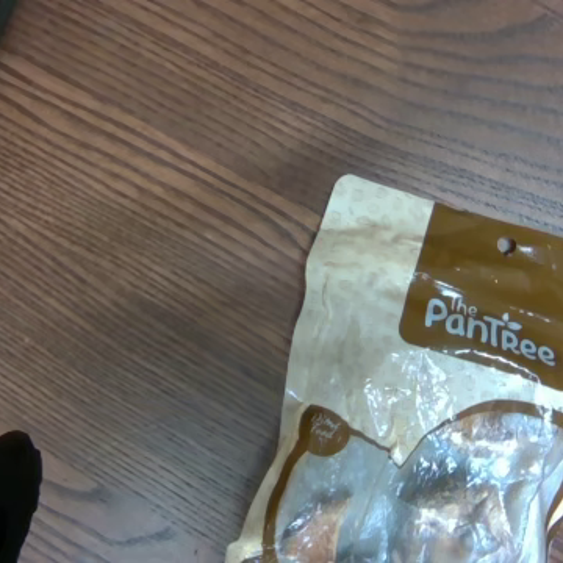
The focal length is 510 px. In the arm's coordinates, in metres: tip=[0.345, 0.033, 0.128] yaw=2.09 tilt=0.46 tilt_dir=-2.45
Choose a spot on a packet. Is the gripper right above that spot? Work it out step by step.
Packet: pixel (490, 337)
Spot straight below the gripper: (319, 362)
Offset right in the picture ≈ 0.067 m
Offset up in the picture ≈ 0.014 m
Picture right, in the arm's axes = (cos(yaw), sin(yaw)) = (cos(2.09), sin(2.09)) = (-0.496, 0.868)
Picture up, in the arm's axes = (-sin(yaw), cos(yaw)) = (-0.868, -0.496)
Move = offset right × picture right + offset up × picture up = 0.067 × (-0.496, 0.868) + 0.014 × (-0.868, -0.496) = (-0.045, 0.051) m
Goal = tip + move = (0.345, 0.033) + (-0.045, 0.051) = (0.300, 0.084) m
Length of the move = √((-0.045)² + 0.051²) = 0.068 m
Lined up (within 0.02 m)? 0.068 ≥ 0.02, so no
